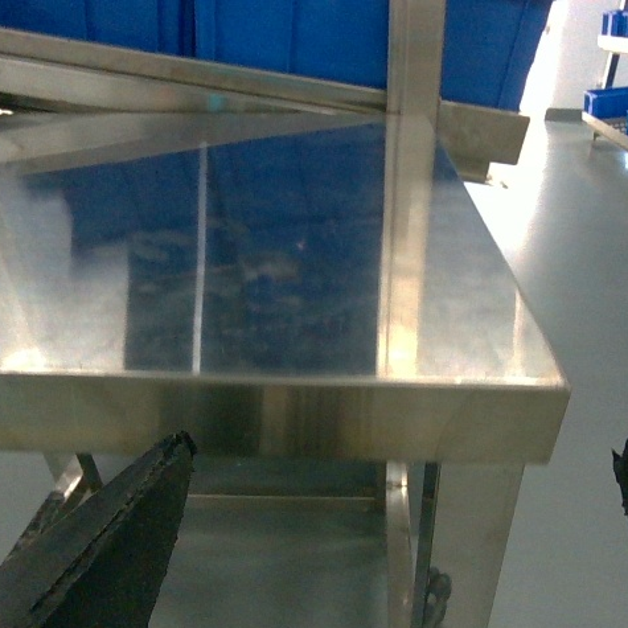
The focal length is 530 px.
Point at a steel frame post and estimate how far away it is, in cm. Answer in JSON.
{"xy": [411, 79], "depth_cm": 64.6}
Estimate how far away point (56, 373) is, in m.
0.198
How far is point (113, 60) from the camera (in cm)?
69.5
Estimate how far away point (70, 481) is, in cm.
91.2
